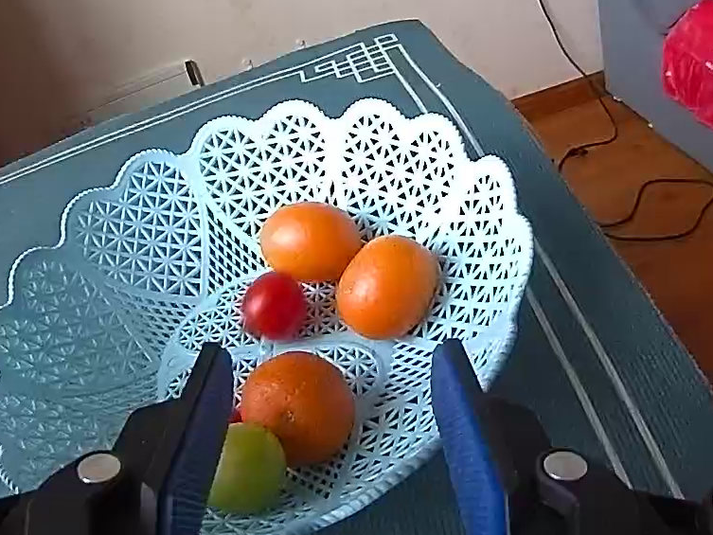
| true distance the green fruit at (250, 473) to the small red tomato at (271, 302) | 8.3 centimetres. |
| width (the small red tomato at (271, 302)) | 2.6 centimetres. |
| camera depth of the basket | 25.7 centimetres. |
